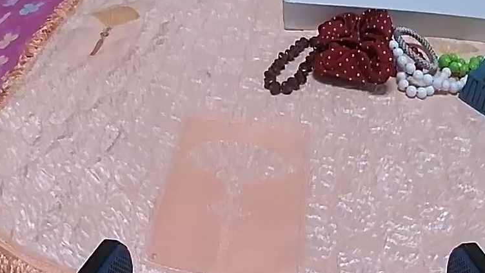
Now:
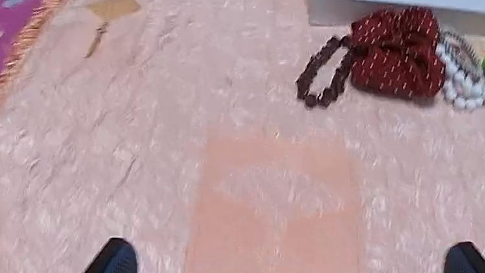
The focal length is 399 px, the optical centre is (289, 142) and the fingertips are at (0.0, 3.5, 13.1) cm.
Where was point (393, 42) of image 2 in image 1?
[350, 38]
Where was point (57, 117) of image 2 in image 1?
[60, 102]
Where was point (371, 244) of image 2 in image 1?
[314, 202]
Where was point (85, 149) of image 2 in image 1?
[82, 125]
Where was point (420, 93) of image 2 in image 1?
[372, 81]
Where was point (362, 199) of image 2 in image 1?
[310, 167]
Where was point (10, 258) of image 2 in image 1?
[9, 209]
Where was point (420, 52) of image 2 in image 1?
[371, 44]
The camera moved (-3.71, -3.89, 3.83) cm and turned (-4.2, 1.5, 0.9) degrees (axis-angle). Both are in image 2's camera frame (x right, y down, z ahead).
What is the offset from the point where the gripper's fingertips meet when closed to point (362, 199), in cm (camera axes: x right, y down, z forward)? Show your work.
Same point in image 1: (310, 167)
Lens distortion: small
Without the rotation = (310, 167) rotated by (4.2, -1.5, -0.9) degrees = (300, 137)
Parallax in x = 300 - 362 = -62 px
Pixels from centre = 300 - 289 = 11 px
Depth = (focal length * move right - pixels from centre * move ahead) / parallax = (399 * (-3.71) - 11 * 3.83) / (-62) = (-1480.29 - 42.13) / (-62) = -1522.42 / (-62) = 24.6 cm
Right of the camera = (x - centre x) * depth / focal length = (362 - 289) * 24.6 / 399 = 4.5 cm
Down from the camera = (y - centre y) * depth / focal length = (199 - 142) * 24.6 / 399 = 3.5 cm
Offset = (right, down, depth) - fingertips = (4.5, 3.5, 24.6) - (0.0, 3.5, 13.1) = (4.5, 0.0, 11.5) cm
If I closed now, would that point be between the fingertips? no
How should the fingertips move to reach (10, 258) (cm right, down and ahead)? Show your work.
Same point in image 1: (9, 209)
Lens distortion: too large to triangulate
Estimated depth ≈ 20.4 cm
Right of the camera ≈ -18.1 cm
Down from the camera ≈ 7.5 cm
Offset = (right, down, depth) - fingertips = (-18.1, 7.5, 20.4) - (0.0, 3.5, 13.1) = (-18.1, 4.0, 7.3) cm
If I closed now, would that point be between the fingertips? no
